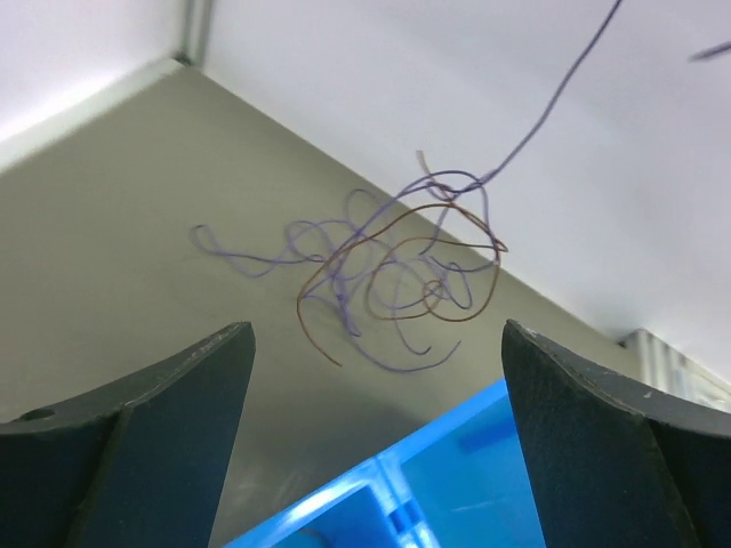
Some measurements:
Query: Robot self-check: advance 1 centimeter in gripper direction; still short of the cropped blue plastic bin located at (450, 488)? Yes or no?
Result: yes
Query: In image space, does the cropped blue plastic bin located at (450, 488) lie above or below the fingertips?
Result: The cropped blue plastic bin located at (450, 488) appears below the fingertips in the photo.
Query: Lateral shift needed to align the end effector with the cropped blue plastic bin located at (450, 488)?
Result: 6.7 centimeters to the right, roughly.
